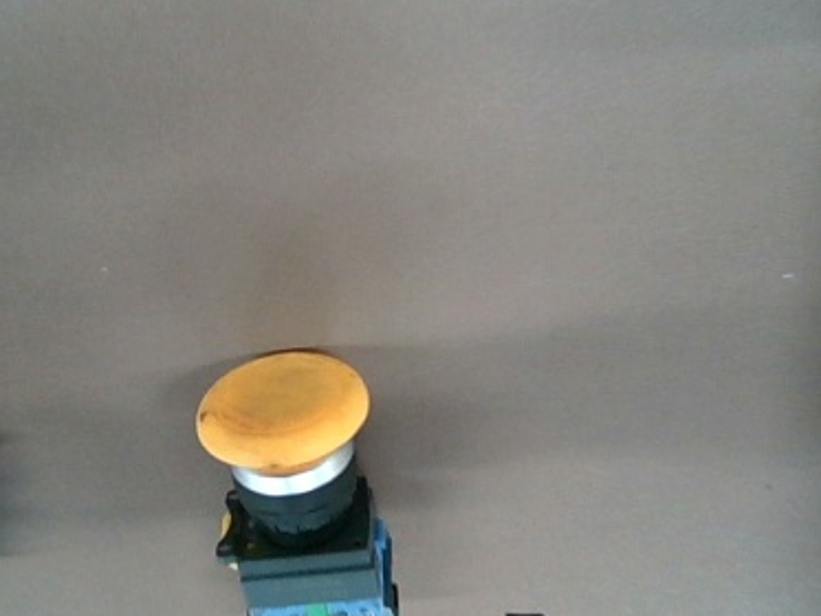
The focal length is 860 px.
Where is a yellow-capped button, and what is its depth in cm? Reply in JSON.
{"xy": [291, 405], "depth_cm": 18.5}
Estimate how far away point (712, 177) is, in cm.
18.3
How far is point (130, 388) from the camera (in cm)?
21.2
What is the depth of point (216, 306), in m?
0.201
